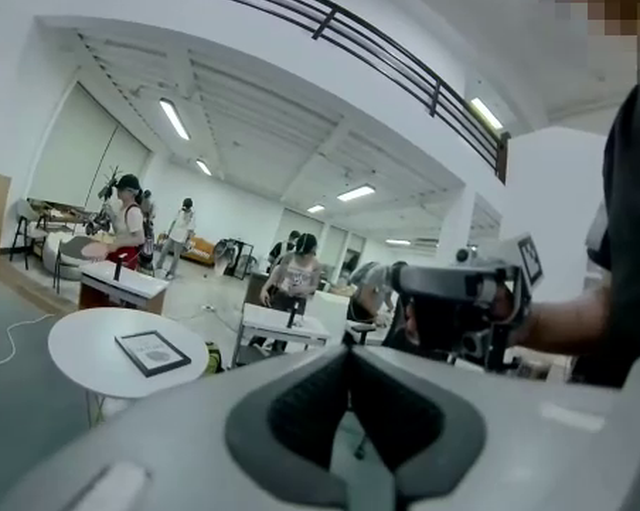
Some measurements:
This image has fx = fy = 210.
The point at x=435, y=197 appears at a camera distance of 3.06 m.
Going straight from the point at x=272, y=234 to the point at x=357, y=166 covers 3.49 m.
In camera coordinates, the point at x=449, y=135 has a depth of 1.89 m.
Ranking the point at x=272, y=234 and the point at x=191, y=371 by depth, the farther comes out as the point at x=272, y=234.
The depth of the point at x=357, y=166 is 3.19 m.
